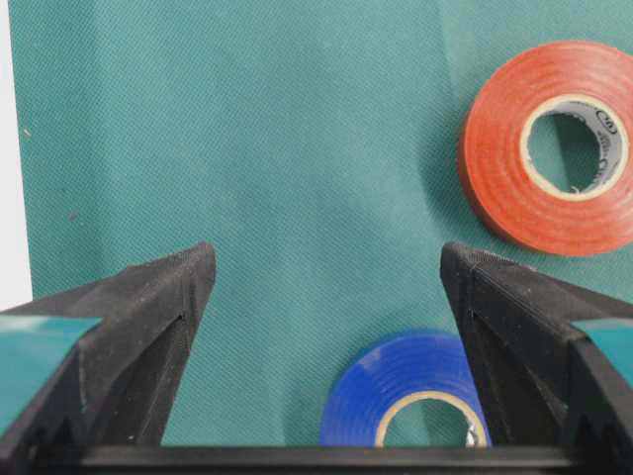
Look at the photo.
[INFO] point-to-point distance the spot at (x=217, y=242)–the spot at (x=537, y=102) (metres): 0.12
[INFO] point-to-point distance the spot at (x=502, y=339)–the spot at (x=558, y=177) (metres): 0.13
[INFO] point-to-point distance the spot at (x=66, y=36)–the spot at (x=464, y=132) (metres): 0.15
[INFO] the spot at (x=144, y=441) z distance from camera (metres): 0.12
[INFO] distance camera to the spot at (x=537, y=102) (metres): 0.22
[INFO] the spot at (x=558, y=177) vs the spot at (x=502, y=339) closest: spot at (x=502, y=339)
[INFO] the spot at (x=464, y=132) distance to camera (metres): 0.22
